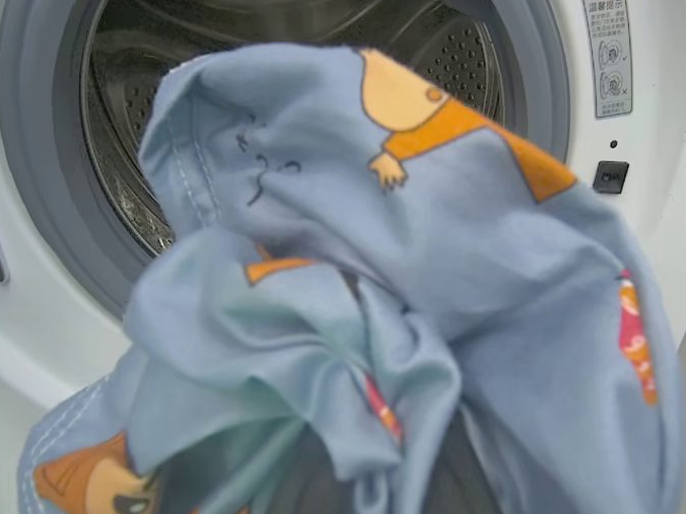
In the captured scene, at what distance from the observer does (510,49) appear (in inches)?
10.97

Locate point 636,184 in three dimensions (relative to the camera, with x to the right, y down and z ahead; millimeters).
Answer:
(194, -48, 312)

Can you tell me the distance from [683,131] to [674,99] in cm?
2.0

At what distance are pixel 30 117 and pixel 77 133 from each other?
0.082 feet

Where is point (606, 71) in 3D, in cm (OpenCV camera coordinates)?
(15.5, -11.0, 28.1)

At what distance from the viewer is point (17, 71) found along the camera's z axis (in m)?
0.262

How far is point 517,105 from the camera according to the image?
12.05 inches

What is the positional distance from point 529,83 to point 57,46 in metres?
0.250

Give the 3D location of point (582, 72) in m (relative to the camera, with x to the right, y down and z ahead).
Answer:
(0.141, -0.109, 0.282)

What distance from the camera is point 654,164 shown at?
30.3cm

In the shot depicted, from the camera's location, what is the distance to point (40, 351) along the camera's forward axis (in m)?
0.339

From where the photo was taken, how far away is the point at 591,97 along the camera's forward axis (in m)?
0.288

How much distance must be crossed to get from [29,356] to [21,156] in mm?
134

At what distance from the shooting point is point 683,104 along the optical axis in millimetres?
279

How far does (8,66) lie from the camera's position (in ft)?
0.858

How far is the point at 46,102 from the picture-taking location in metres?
0.271

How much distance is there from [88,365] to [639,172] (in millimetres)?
386
